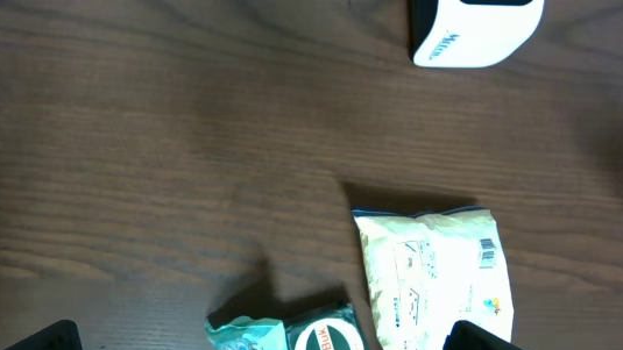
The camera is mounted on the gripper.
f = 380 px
Question: If the camera turned toward the barcode and badly overshot, from which edge of the view would the barcode leave, right or left?
Answer: left

Question: Pushing it toward the image centre, which direction does the barcode go: left or right?
Answer: left

Question: After a quarter turn to the right, which edge would the packet seen at x=434, y=259 be closer to, the bottom or top?
Answer: bottom

